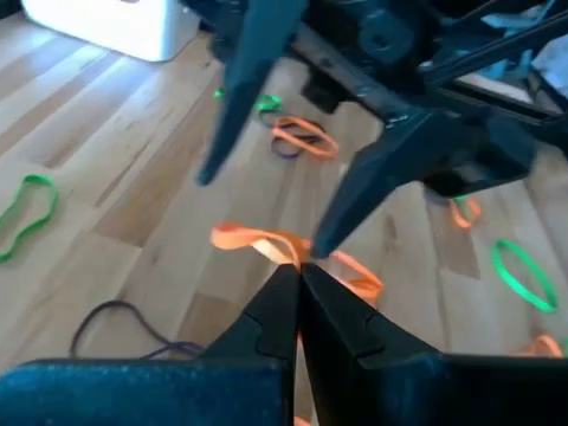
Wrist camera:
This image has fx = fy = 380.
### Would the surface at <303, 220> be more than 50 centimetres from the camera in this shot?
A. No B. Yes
A

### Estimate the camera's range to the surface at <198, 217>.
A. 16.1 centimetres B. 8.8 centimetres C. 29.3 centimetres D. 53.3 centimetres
C

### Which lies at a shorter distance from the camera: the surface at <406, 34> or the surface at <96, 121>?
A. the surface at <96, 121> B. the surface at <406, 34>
B

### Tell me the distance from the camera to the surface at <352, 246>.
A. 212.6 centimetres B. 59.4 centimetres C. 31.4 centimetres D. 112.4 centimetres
C

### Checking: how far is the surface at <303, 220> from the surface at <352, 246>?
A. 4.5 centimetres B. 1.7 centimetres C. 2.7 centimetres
A

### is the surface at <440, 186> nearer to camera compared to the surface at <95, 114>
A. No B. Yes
B

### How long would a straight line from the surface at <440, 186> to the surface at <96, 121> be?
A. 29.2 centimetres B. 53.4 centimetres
A

